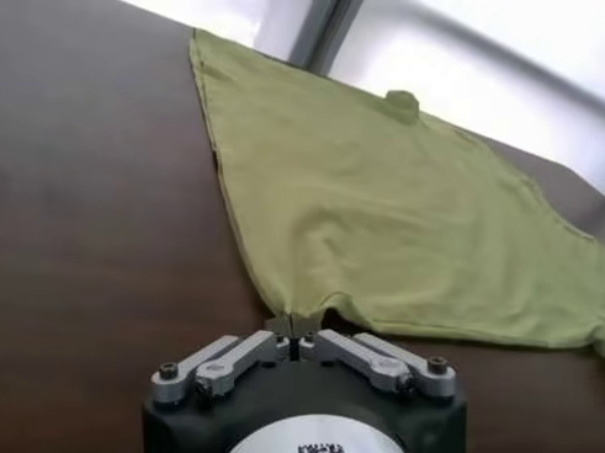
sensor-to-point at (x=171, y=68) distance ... 43.8 cm
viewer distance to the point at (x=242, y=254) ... 26.9 cm
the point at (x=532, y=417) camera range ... 27.9 cm
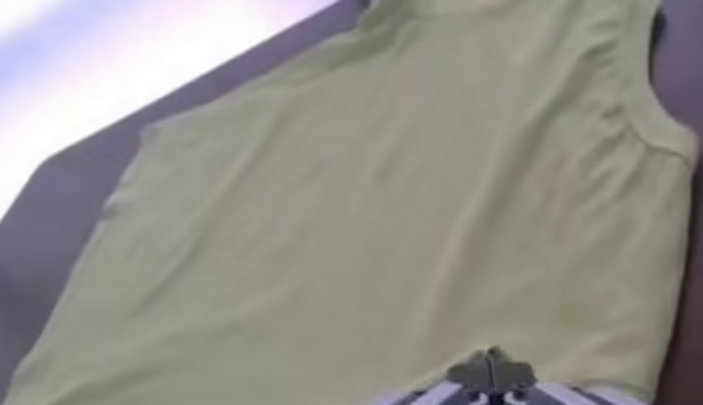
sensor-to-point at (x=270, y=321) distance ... 41.8 cm
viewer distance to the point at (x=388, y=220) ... 40.7 cm
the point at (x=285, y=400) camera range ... 36.7 cm
